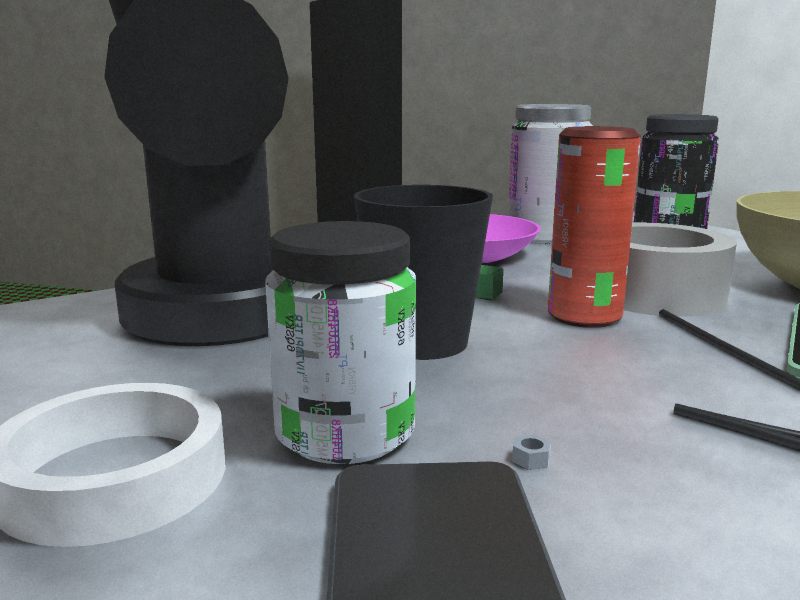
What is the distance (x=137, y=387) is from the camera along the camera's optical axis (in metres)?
0.34

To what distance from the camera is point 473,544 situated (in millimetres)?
253

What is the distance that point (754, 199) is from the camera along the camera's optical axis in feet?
2.08

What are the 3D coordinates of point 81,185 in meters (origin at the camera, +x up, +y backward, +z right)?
(0.580, -3.583, -1.612)

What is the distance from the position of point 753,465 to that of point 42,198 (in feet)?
12.96

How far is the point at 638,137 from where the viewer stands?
0.46m

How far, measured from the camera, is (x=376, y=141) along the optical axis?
1975mm

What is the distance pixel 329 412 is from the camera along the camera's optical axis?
1.008 ft

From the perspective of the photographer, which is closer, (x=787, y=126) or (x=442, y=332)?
(x=442, y=332)

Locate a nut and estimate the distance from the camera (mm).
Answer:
[531,452], 314 mm

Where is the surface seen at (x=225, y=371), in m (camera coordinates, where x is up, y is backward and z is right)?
(-0.043, -0.422, -0.104)

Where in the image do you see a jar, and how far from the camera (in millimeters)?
(342, 339), 297 millimeters

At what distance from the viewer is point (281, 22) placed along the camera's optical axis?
121.14 inches

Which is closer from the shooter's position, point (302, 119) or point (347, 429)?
point (347, 429)

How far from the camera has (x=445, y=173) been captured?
3086mm

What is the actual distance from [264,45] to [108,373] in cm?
21.7

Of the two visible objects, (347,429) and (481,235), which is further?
(481,235)

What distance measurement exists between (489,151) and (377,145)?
3.739ft

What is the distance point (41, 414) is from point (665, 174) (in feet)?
1.79
